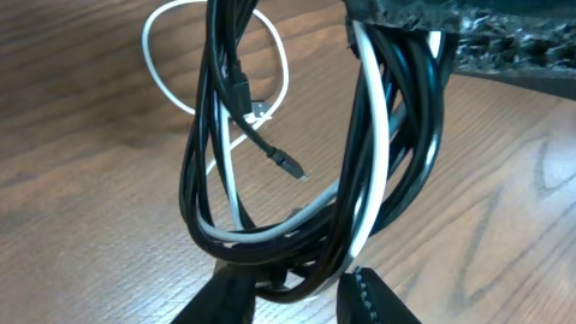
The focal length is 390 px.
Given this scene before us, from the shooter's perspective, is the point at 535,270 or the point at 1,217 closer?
the point at 1,217

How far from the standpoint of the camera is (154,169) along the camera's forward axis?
9.42 inches

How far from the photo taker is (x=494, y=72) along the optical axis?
8.6cm

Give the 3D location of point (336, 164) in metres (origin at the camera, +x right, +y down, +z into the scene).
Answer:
(0.035, 0.002, 0.284)

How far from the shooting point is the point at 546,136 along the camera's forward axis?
372 millimetres

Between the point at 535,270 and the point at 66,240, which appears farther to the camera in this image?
the point at 535,270

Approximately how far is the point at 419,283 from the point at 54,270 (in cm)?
24.5

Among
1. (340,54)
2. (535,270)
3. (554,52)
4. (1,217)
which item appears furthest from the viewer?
(535,270)

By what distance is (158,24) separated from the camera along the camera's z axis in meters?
0.249

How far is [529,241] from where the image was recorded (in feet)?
1.138

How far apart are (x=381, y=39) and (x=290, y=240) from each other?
55mm

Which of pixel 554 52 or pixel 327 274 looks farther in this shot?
pixel 327 274

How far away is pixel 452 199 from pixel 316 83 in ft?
0.488

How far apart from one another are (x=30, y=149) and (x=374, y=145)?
0.681 feet

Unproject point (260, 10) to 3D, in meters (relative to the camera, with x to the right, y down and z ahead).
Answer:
(-0.020, -0.108, 0.276)

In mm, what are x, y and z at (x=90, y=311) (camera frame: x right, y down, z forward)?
(-109, 83, 219)

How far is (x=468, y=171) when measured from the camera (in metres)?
0.329

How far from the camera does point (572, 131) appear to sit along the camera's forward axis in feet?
1.269

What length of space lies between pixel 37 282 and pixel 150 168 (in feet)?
0.274

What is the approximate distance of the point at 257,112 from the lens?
26.6 centimetres

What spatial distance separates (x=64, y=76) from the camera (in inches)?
8.92

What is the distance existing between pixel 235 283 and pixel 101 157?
176 mm

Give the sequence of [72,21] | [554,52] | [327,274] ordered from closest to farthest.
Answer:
[554,52], [327,274], [72,21]
